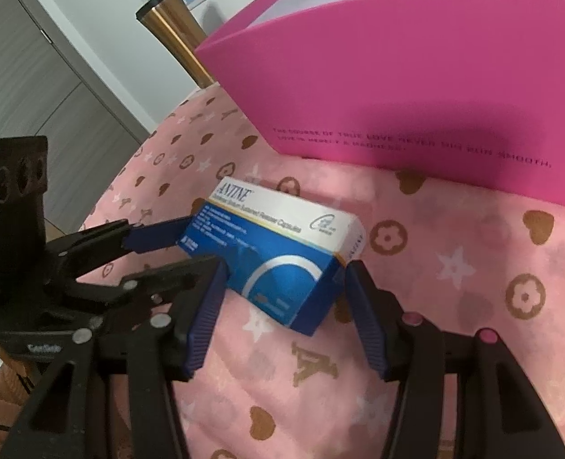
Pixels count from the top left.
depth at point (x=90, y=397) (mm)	47
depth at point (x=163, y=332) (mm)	73
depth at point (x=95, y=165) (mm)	1122
